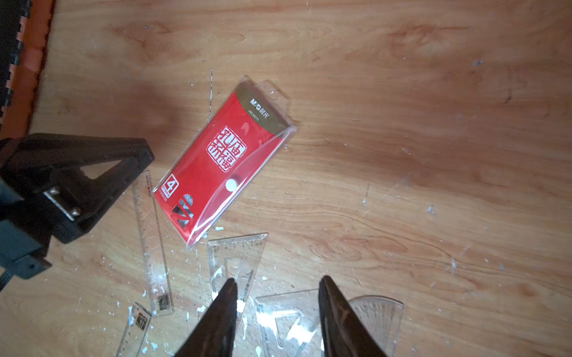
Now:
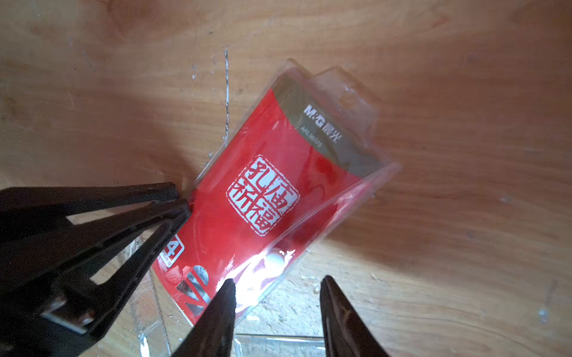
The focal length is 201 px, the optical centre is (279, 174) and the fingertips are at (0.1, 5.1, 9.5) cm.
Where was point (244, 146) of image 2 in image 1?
[218, 122]
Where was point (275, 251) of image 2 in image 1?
[232, 180]
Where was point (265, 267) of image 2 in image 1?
[226, 190]
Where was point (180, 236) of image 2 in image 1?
[177, 177]
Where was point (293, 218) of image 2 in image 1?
[242, 160]
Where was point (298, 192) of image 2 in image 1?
[246, 145]
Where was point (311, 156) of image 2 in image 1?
[253, 125]
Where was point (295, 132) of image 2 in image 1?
[245, 113]
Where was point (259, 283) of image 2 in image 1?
[223, 200]
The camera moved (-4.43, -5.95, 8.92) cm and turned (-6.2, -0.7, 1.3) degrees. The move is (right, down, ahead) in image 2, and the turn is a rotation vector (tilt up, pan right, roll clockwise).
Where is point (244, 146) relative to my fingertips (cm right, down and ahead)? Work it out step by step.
Same point in image 1: (218, 122)
Lens distortion: small, but non-square pixels can throw off triangulation
Estimated depth ≈ 12.8 cm
Right of the camera ≈ -2.2 cm
Down from the camera ≈ -1.6 cm
From the fingertips = (right, down, depth) - fingertips = (-2.2, -1.6, 12.8) - (0.1, 5.1, 9.5) = (-2.3, -6.7, 3.3) cm
Would closing now pinch that exact spot? no
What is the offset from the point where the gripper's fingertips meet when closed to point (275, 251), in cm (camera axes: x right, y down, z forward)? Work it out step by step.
Same point in image 1: (232, 180)
Lens distortion: small
Corrected for the turn = (232, 180) rotated by (6.2, 0.7, -1.3) degrees = (234, 159)
Shift in y = 159 - 251 = -92 px
Pixels from centre = 159 - 174 = -15 px
Depth = (focal length * move down - pixels from centre * move ahead) / shift = (201 * (-5.95) - (-15) * 8.92) / (-92) = (-1195.95 - (-133.8)) / (-92) = -1062.15 / (-92) = 11.5 cm
Right of the camera ≈ -0.3 cm
Down from the camera ≈ 4.2 cm
From the fingertips = (right, down, depth) - fingertips = (-0.3, 4.2, 11.5) - (0.1, 5.1, 9.5) = (-0.4, -0.9, 2.0) cm
Would closing now pinch that exact spot? no
